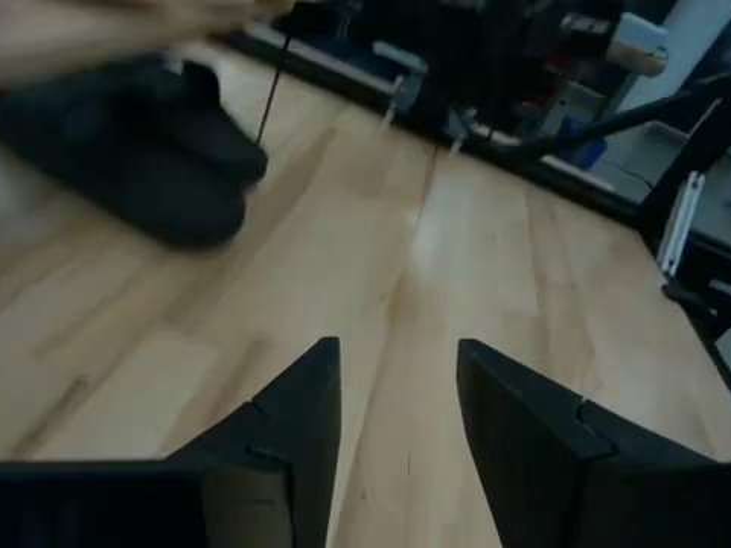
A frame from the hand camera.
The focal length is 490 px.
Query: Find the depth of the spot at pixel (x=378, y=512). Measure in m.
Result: ~0.247 m
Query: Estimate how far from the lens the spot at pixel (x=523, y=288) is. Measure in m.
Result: ~0.484 m
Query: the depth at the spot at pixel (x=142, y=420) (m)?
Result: ~0.239 m
